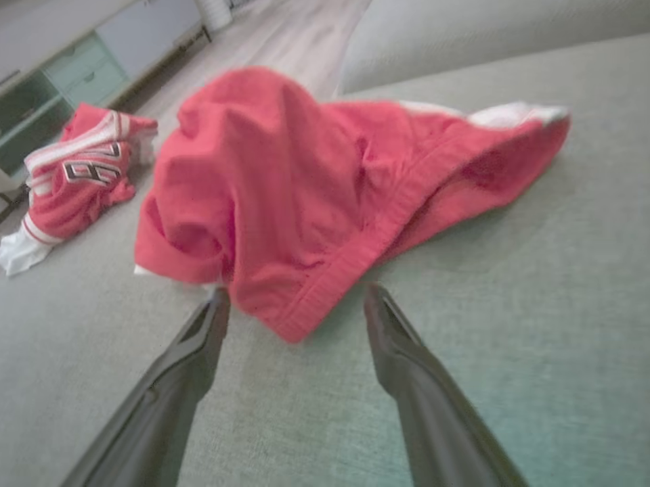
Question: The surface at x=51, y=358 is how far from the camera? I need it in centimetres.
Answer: 23.3

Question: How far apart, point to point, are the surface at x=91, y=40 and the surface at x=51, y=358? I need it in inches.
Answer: 95.0

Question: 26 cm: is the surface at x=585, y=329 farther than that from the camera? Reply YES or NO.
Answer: NO

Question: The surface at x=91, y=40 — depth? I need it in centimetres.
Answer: 190.0

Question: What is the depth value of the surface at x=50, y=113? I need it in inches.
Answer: 68.8

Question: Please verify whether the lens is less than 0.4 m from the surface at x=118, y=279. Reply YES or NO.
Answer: YES

